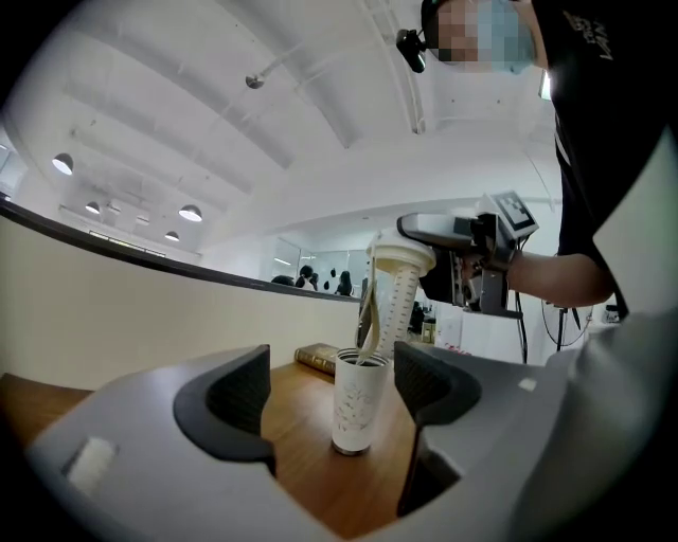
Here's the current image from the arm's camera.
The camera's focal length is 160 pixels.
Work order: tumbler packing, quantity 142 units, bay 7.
<question>How far away does the bottle @ <354, 408> sit from the point where this was shot? (Unit: cm) Roughly is fine.</question>
<answer>18</answer>
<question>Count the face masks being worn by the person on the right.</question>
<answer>There is one face mask.</answer>
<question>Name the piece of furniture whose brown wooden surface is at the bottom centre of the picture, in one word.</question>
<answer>Table</answer>
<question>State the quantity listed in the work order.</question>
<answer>The quantity listed is 142 units.</answer>
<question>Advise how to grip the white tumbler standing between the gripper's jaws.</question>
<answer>Grip its sides gently, keeping it upright.</answer>
